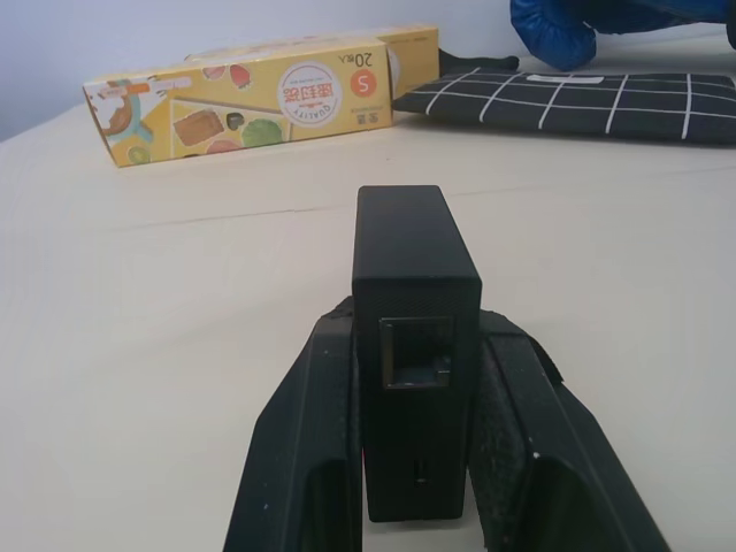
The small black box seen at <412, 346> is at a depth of 7.2 cm.
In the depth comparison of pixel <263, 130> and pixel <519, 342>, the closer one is pixel <519, 342>.
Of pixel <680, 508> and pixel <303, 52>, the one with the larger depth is pixel <303, 52>.
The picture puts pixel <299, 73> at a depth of 31.2 cm.
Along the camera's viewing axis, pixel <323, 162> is 29.4 cm out.
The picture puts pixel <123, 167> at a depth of 32.9 cm.
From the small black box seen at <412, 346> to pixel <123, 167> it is 33.0 cm.
